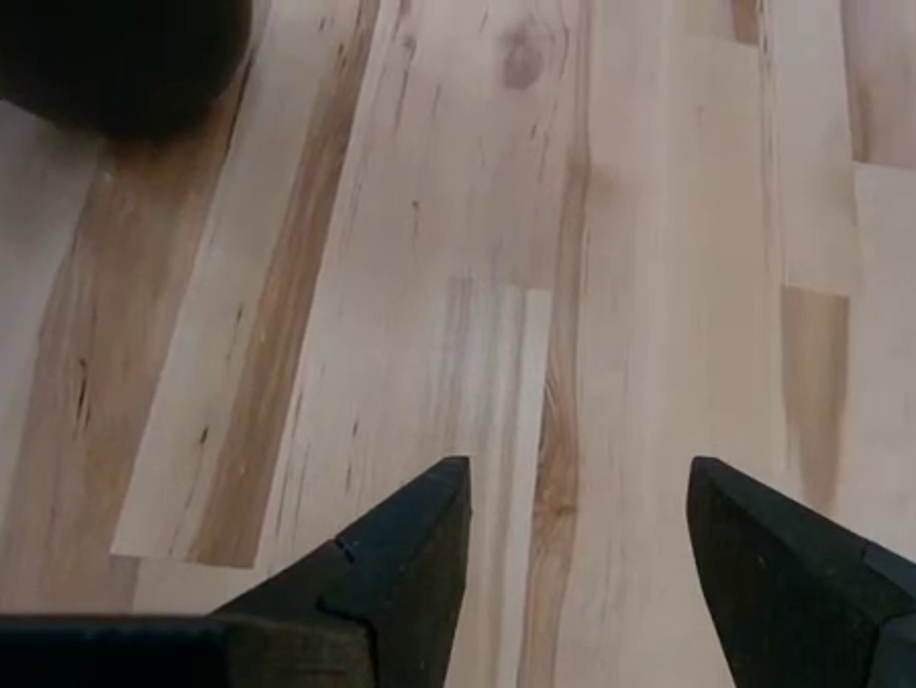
Input: Looking at this frame, should the TCP go left to align with the dark mug at (x=119, y=68)?
Output: yes
Input: What's the distance to the dark mug at (x=119, y=68) from the camera position?
Output: Roughly 21.0 centimeters.
Input: Which vertical way does the arm shift, in its camera's picture, to aim straight at the dark mug at (x=119, y=68)?
Output: Up, in the camera frame.
